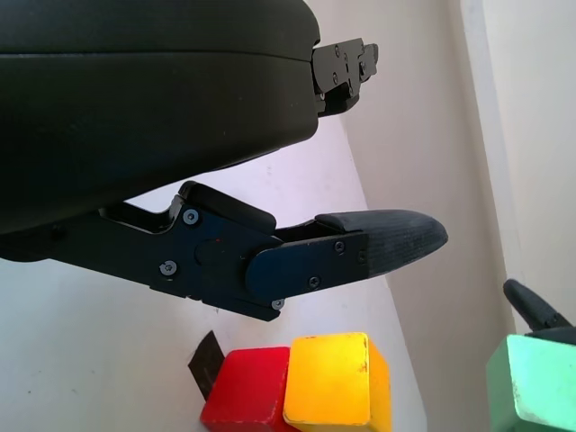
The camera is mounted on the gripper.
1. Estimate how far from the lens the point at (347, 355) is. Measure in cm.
18.0cm
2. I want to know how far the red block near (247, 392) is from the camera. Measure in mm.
187mm
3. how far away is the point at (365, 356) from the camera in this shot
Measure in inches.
7.0in
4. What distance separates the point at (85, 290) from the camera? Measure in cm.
15.0cm
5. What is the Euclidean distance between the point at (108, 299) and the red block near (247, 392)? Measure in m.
0.088m
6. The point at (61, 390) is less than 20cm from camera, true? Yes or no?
Yes
